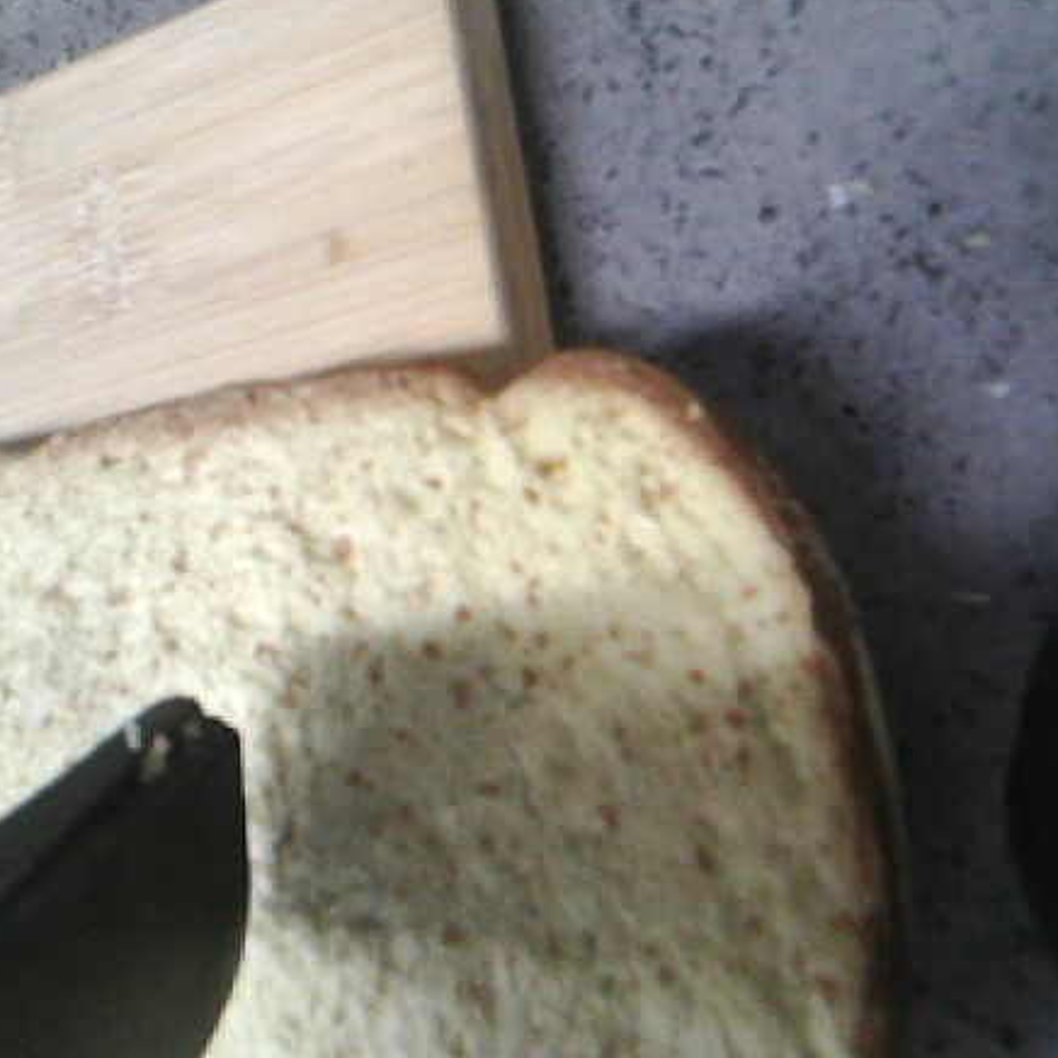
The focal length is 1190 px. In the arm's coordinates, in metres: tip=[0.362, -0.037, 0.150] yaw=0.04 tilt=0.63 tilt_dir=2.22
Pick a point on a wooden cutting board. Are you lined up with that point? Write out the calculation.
Wooden cutting board: pixel (275, 185)
Going straight down, the gripper lands at: (640, 770)
Offset right in the picture ~ -0.057 m
Offset up in the picture ~ 0.076 m
Picture right, in the arm's axes = (cos(yaw), sin(yaw)) = (cos(0.04), sin(0.04)) = (0.999, 0.040)
Picture up, in the arm's axes = (-sin(yaw), cos(yaw)) = (-0.040, 0.999)
Move = offset right * picture right + offset up * picture up = -0.057 * (0.999, 0.040) + 0.076 * (-0.040, 0.999) = (-0.060, 0.074) m
Target = tip + move = (0.362, -0.037) + (-0.060, 0.074) = (0.302, 0.037) m
Distance to move = sqrt((-0.060)**2 + 0.074**2) = 0.095 m
Lined up (within 0.02 m)? 0.095 >= 0.02, so no
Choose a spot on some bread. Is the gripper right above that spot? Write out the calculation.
Bread: pixel (522, 639)
Going straight down, the gripper lands at: (640, 770)
Offset right in the picture ~ -0.012 m
Offset up in the picture ~ 0.014 m
Picture right, in the arm's axes = (cos(yaw), sin(yaw)) = (cos(0.04), sin(0.04)) = (0.999, 0.040)
Picture up, in the arm's axes = (-sin(yaw), cos(yaw)) = (-0.040, 0.999)
Move = offset right * picture right + offset up * picture up = -0.012 * (0.999, 0.040) + 0.014 * (-0.040, 0.999) = (-0.013, 0.014) m
Target = tip + move = (0.362, -0.037) + (-0.013, 0.014) = (0.349, -0.023) m
Distance to move = sqrt((-0.013)**2 + 0.014**2) = 0.019 m
Lined up (within 0.02 m)? 0.019 < 0.02, so yes
